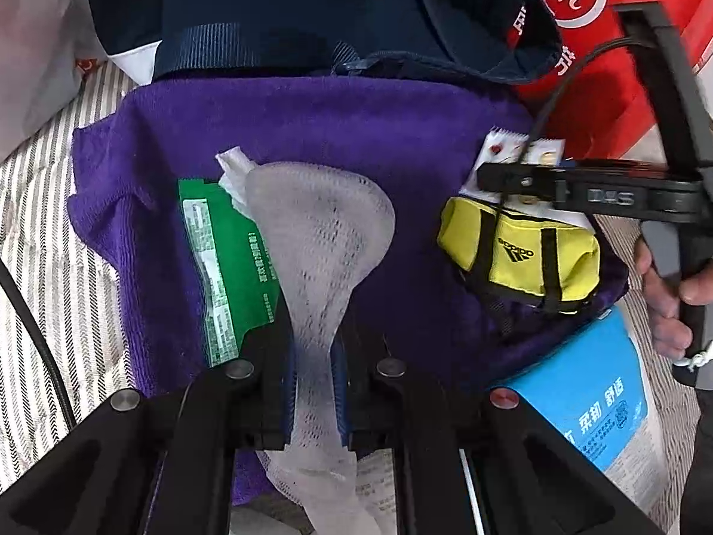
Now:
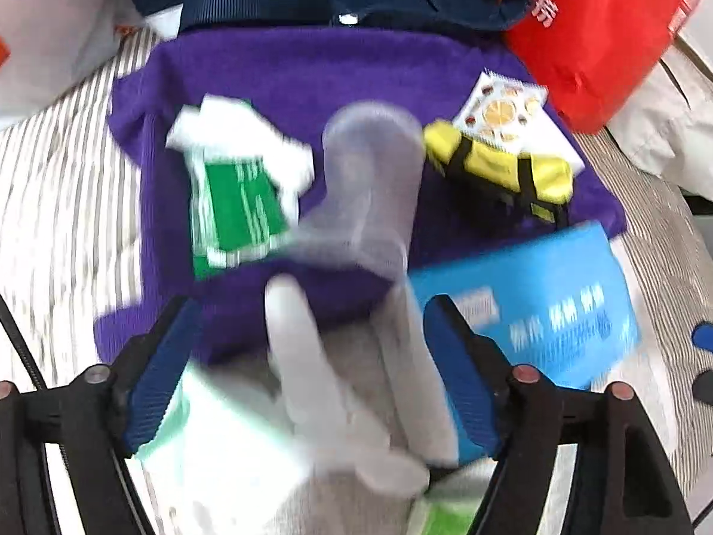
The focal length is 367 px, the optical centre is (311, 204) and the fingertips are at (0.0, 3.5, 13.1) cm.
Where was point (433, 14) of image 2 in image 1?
[447, 63]
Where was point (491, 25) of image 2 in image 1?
[508, 77]
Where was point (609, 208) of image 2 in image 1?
[620, 278]
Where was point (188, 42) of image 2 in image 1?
[165, 91]
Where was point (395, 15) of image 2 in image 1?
[404, 63]
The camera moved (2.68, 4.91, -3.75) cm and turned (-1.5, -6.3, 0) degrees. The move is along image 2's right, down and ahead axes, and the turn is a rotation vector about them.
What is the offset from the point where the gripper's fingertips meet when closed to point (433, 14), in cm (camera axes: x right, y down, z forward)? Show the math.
In image 1: (447, 63)
Lens distortion: significant, but it mostly cancels in the depth
Corrected for the turn = (447, 63) rotated by (1.5, 6.3, 0) degrees = (497, 45)
Parallax in x = 497 - 433 = 64 px
Pixels from centre = 497 - 311 = 186 px
Depth = (focal length * move right - pixels from centre * move ahead) / parallax = (367 * 2.68 - 186 * (-3.75)) / 64 = (983.56 - (-697.5)) / 64 = 1681.06 / 64 = 26.3 cm
Right of the camera ≈ 10.1 cm
Down from the camera ≈ -15.7 cm
Offset = (right, down, depth) - fingertips = (10.1, -15.7, 26.3) - (0.0, 3.5, 13.1) = (10.1, -19.2, 13.2) cm
Would the fingertips close on that exact spot? no
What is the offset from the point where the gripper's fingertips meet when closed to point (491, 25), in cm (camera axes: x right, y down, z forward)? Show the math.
In image 1: (508, 77)
Lens distortion: significant, but it mostly cancels in the depth
Corrected for the turn = (508, 77) rotated by (1.5, 6.3, 0) degrees = (566, 57)
Parallax in x = 566 - 491 = 75 px
Pixels from centre = 566 - 311 = 255 px
Depth = (focal length * move right - pixels from centre * move ahead) / parallax = (367 * 2.68 - 255 * (-3.75)) / 75 = (983.56 - (-956.25)) / 75 = 1939.81 / 75 = 25.9 cm
Right of the camera ≈ 15.3 cm
Down from the camera ≈ -15.2 cm
Offset = (right, down, depth) - fingertips = (15.3, -15.2, 25.9) - (0.0, 3.5, 13.1) = (15.3, -18.7, 12.8) cm
Would the fingertips close on that exact spot? no
